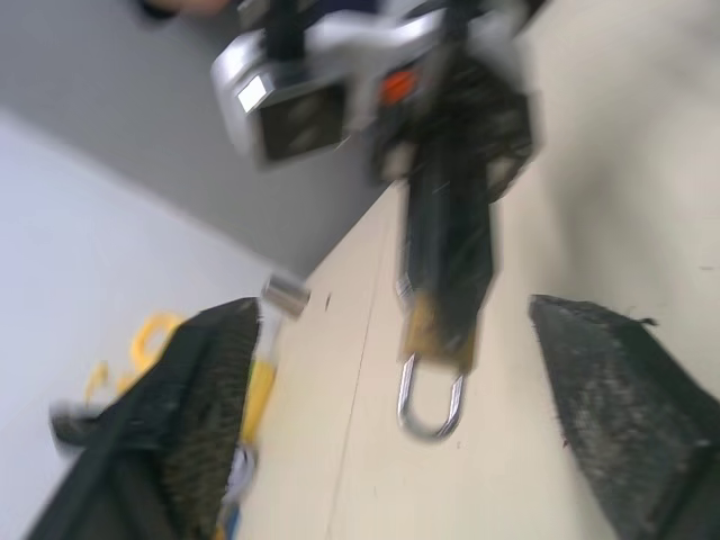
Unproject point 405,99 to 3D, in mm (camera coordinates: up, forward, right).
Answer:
(56, 142, 15)

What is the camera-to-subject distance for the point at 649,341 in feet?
0.234

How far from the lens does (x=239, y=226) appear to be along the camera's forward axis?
802mm

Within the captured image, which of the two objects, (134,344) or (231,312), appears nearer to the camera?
(231,312)

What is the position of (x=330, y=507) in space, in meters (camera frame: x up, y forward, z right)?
(-0.191, 0.356, -0.024)

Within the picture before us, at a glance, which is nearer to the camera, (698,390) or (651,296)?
(698,390)

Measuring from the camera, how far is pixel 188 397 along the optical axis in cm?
6.3

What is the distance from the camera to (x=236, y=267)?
81.1 centimetres

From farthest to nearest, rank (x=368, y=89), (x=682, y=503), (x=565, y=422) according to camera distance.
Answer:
(x=368, y=89)
(x=565, y=422)
(x=682, y=503)

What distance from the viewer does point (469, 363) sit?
130 mm

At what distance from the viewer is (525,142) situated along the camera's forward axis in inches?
5.95

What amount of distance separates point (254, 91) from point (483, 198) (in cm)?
8.0

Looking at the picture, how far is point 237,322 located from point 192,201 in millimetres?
767

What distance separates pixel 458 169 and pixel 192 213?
29.35 inches

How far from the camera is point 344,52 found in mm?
149

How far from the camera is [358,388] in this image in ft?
1.367

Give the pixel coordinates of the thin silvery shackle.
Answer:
(430, 396)
